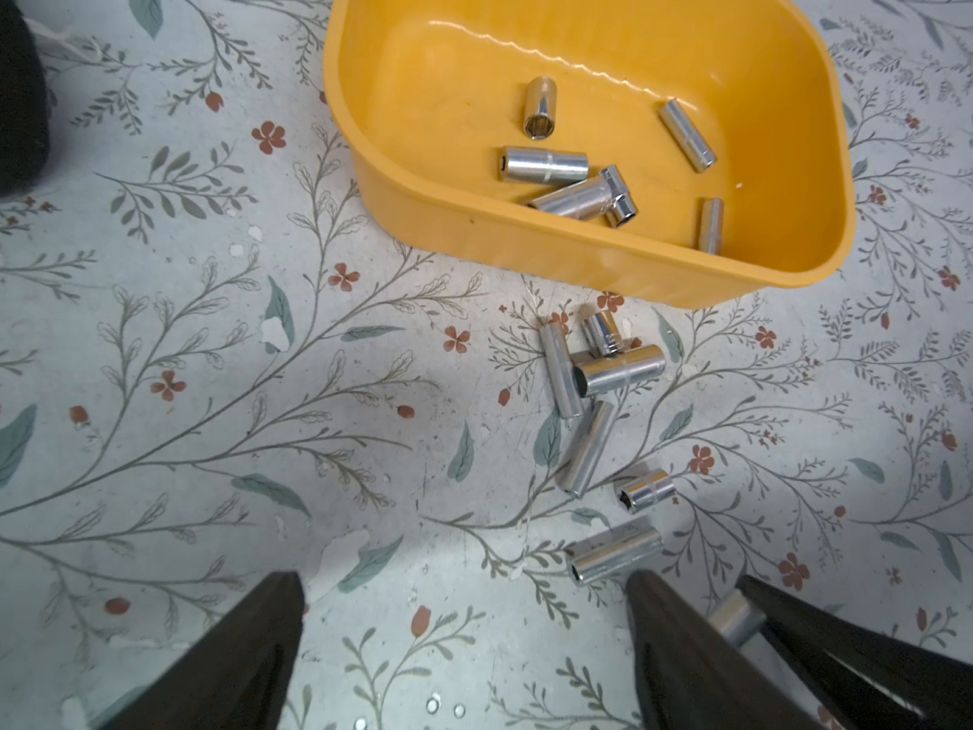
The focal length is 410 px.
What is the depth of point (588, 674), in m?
0.184
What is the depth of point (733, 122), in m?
0.265
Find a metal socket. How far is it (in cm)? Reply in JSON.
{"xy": [677, 120], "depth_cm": 25.2}
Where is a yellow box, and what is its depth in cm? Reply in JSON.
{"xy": [433, 67], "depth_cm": 23.3}
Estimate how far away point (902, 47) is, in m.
0.342
